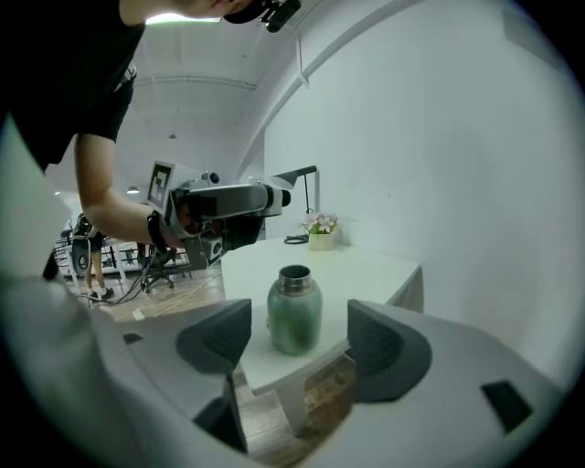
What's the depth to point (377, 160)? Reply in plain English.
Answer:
Point (377, 160) has a depth from the camera of 51.7cm.
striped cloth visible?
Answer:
No.
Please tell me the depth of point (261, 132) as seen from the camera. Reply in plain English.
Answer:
The photo places point (261, 132) at a depth of 184.5cm.
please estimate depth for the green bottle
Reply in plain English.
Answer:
From the lens, the green bottle is about 14.2cm away.
